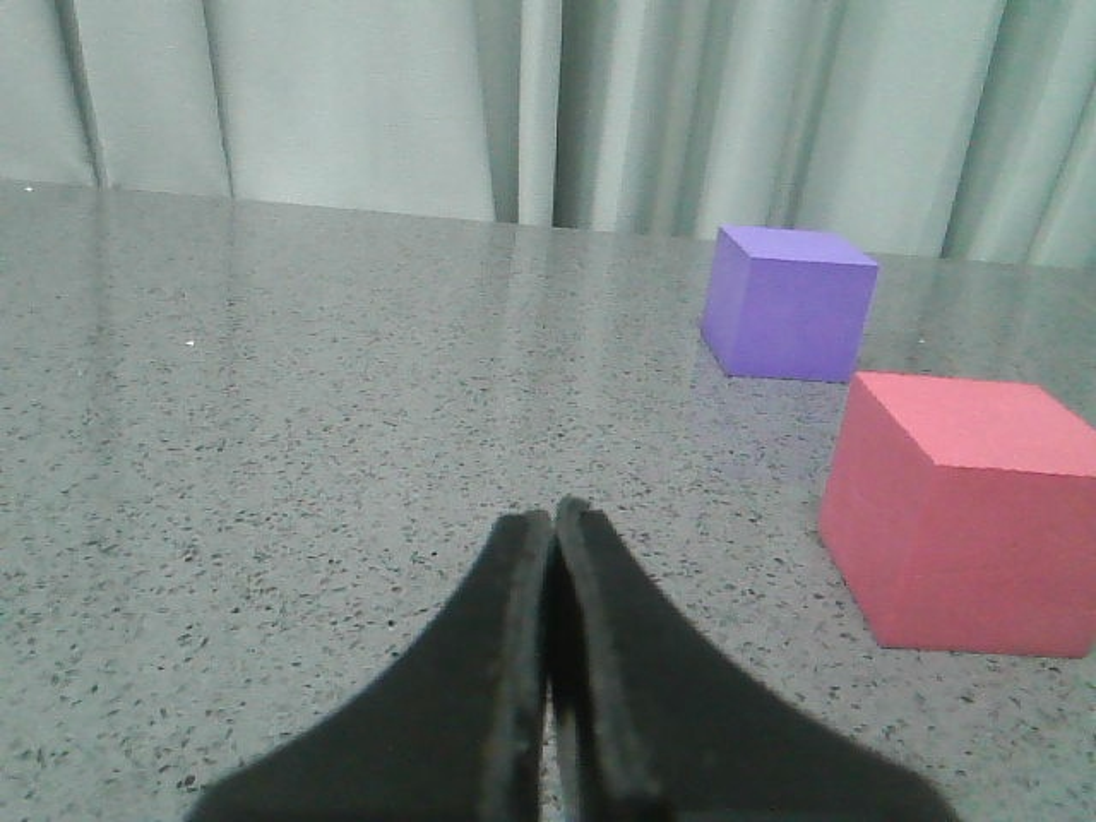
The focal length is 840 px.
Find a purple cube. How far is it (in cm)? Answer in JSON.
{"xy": [790, 291], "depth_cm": 38.7}
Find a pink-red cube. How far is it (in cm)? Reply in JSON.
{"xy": [956, 523], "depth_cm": 21.9}
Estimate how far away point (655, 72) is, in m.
0.625
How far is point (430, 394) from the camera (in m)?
0.356
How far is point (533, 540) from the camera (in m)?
0.109
